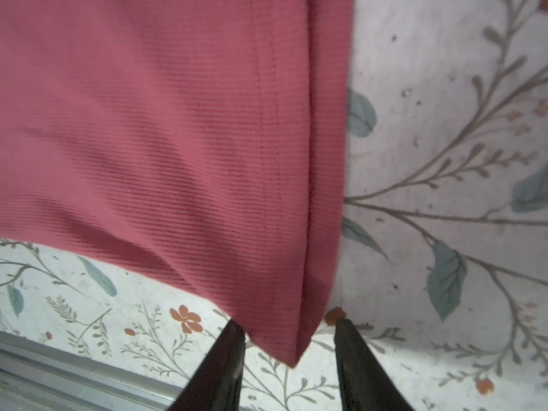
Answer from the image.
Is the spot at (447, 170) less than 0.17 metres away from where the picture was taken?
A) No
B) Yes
B)
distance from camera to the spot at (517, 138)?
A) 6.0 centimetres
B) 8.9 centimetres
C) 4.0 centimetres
A)
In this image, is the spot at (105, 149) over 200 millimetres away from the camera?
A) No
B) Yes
A)
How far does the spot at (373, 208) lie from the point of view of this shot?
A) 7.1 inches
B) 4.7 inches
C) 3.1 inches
C)
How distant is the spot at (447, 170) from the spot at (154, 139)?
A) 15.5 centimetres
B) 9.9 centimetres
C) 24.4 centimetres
B)
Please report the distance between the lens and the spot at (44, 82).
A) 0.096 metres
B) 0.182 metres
A)
